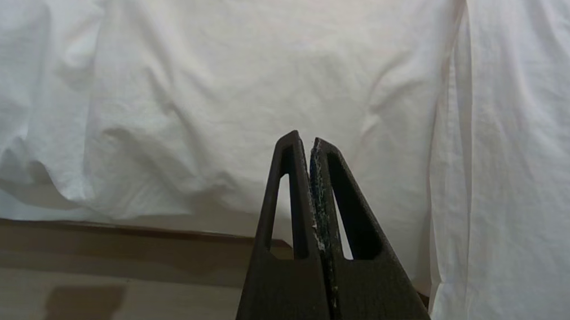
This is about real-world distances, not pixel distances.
The estimated distance from the spot at column 548, row 110 to the spot at column 490, row 257 is 117 mm.
The spot at column 133, row 80 appears at a camera distance of 322 mm.
The distance from the camera to the spot at column 548, row 110 is 260 mm.
Seen from the camera, the spot at column 5, row 301 lies at a depth of 744 mm.
The range from the camera to the spot at column 531, row 34 is 270 mm.
The camera sees the spot at column 490, row 257 at a depth of 285 mm.
The estimated depth of the spot at column 230, row 114 from the camera is 305 mm.
The spot at column 508, row 114 appears at a camera distance of 266 mm.
